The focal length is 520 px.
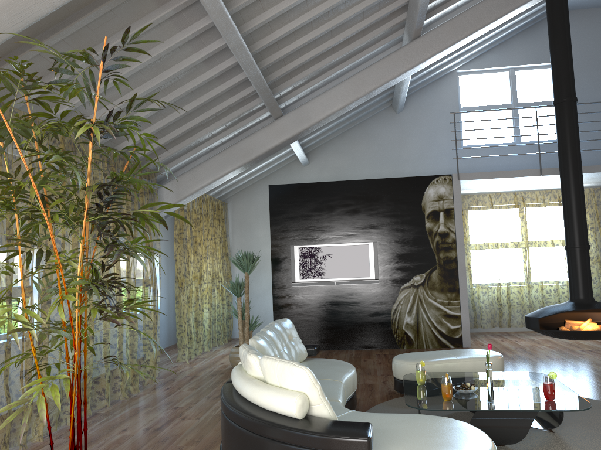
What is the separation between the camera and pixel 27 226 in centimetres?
264

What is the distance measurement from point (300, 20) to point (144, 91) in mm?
1673

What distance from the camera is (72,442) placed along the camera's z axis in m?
2.57

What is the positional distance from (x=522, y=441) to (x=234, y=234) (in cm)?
710

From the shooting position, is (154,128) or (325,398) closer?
(325,398)

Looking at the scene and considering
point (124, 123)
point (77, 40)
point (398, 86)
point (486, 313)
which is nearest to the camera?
point (124, 123)

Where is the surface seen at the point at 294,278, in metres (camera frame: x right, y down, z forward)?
(-0.09, 0.82, 8.04)

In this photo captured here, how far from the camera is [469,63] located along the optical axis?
31.8 feet

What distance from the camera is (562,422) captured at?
3972mm

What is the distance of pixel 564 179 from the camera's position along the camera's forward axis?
5696mm

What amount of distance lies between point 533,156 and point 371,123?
2989 millimetres

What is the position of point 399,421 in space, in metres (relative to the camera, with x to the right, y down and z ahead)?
(0.56, 1.11, 2.94)

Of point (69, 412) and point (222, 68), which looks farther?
point (69, 412)

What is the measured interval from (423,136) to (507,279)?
33.8 ft

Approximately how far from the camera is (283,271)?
812cm

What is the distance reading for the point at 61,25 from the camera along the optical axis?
3.56 metres

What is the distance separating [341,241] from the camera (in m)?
8.05

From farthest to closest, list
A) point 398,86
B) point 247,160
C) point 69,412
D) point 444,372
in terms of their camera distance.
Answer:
point 398,86
point 69,412
point 247,160
point 444,372

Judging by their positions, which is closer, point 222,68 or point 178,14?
point 178,14

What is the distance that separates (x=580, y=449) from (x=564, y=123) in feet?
11.9

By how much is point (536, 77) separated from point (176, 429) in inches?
346

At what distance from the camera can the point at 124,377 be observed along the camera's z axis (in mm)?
10810

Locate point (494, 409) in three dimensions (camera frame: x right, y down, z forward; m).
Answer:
(1.25, 1.20, 3.36)
